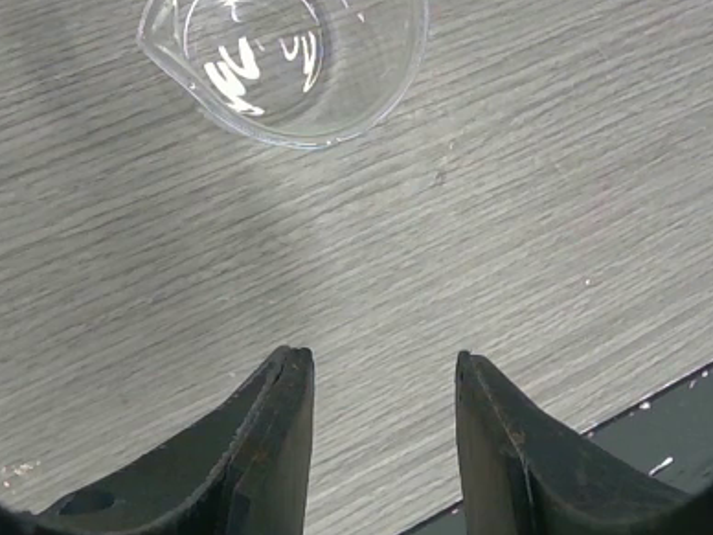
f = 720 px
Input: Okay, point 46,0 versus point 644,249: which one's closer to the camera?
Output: Point 46,0.
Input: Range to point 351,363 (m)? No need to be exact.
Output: 0.24 m.
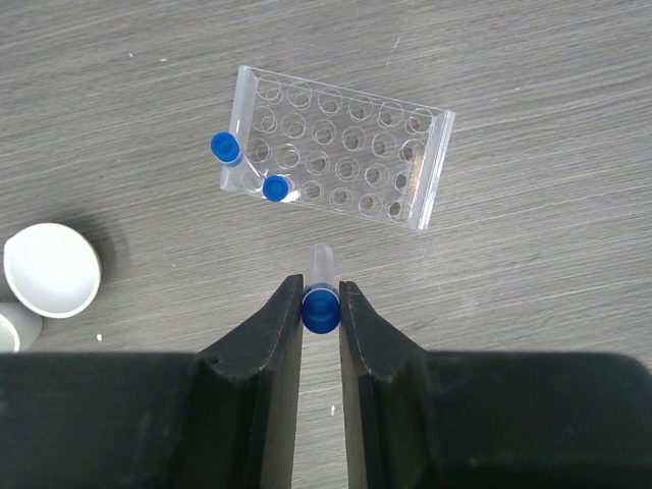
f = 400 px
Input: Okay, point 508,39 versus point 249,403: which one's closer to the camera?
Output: Point 249,403.
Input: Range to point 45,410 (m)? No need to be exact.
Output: 0.03 m.
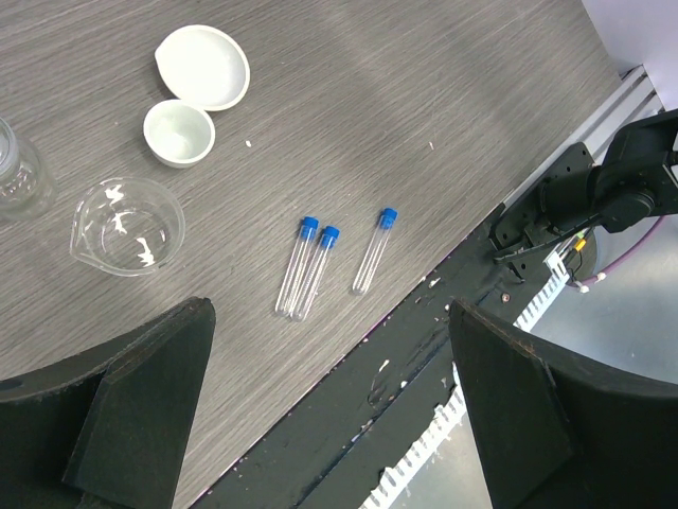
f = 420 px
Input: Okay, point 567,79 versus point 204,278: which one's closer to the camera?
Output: Point 204,278.
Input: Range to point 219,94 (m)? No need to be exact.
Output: 0.32 m.
